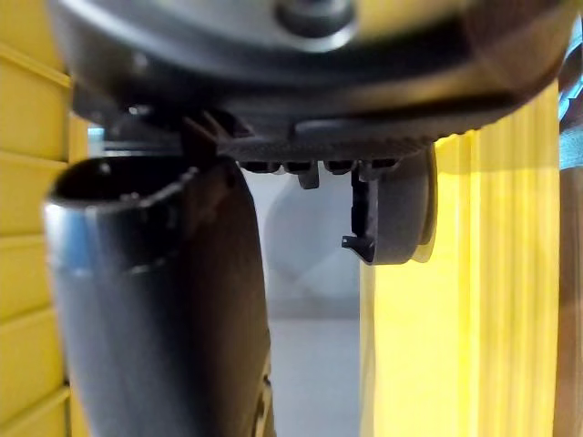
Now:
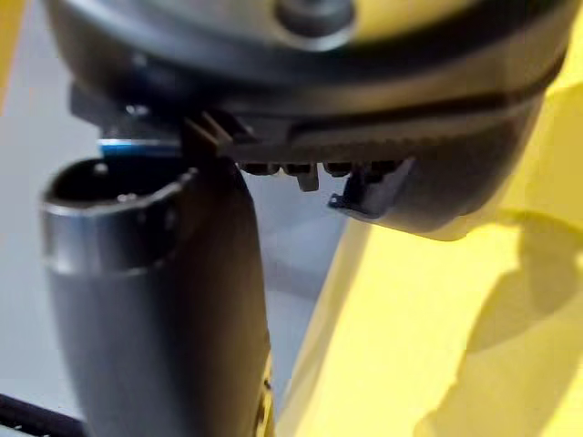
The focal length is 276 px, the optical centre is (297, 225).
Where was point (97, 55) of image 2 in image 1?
on the gripper
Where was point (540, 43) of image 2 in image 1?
on the gripper
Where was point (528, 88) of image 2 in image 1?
on the gripper
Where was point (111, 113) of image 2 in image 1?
on the gripper
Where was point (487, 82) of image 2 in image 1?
on the gripper
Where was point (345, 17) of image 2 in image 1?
on the gripper
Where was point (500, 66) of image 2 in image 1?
on the gripper
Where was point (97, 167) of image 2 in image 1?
on the gripper
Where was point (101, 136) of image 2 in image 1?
on the gripper
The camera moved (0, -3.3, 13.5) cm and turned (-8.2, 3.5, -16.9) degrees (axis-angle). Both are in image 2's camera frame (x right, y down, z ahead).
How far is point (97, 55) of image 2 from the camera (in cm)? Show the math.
Match in image 1: it moves with the camera, so can't triangulate
Depth ≈ 4.6 cm
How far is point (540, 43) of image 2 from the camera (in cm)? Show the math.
Match in image 1: it moves with the camera, so can't triangulate
Depth ≈ 4.7 cm
